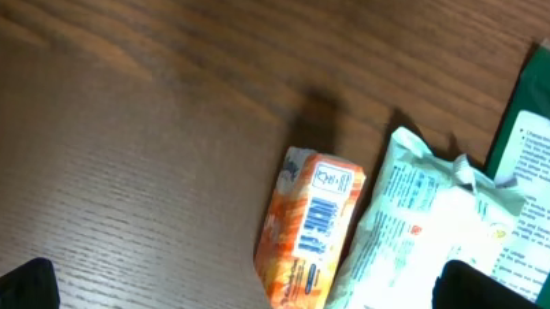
- Which way, left or right, is the wrong direction to pan the camera to centre the pale green pouch?
= left
- If you covered the right half of this photo with your hand, would most of the pale green pouch still be visible?
= no
